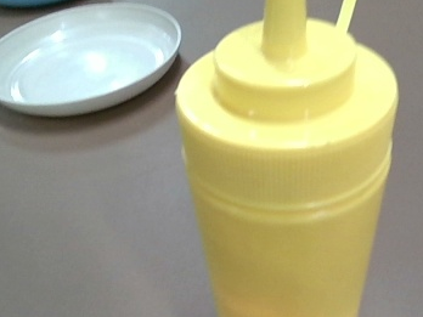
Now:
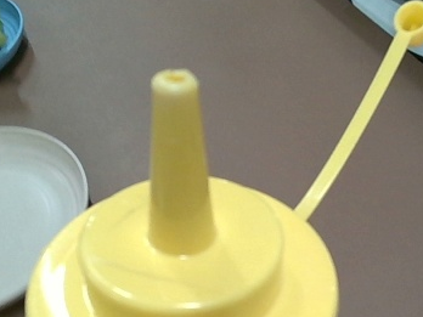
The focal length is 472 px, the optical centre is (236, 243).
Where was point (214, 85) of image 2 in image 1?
out of view
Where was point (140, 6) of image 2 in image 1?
out of view
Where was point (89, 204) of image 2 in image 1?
[180, 50]
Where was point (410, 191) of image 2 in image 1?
out of view
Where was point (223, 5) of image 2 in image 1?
out of view
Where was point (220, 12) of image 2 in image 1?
out of view
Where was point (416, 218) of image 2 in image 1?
out of view
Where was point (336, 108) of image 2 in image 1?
out of view
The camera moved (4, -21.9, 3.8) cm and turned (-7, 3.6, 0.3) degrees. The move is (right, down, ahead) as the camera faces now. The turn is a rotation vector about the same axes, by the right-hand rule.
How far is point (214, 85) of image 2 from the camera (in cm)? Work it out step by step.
Match in image 1: out of view, so can't triangulate
Estimated depth ≈ 49.9 cm
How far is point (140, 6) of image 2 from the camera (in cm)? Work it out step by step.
Match in image 1: out of view, so can't triangulate
Estimated depth ≈ 59.1 cm
